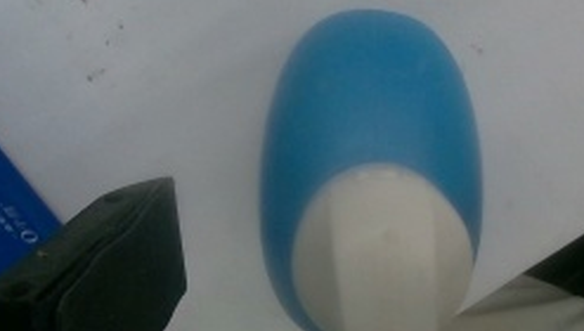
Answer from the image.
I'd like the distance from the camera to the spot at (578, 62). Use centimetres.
26 cm
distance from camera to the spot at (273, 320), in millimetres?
297 mm
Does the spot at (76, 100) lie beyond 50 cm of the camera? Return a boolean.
false
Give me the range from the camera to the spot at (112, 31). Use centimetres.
27 cm
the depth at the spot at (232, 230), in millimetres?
288 mm
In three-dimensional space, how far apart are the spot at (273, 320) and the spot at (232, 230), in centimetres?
6 cm
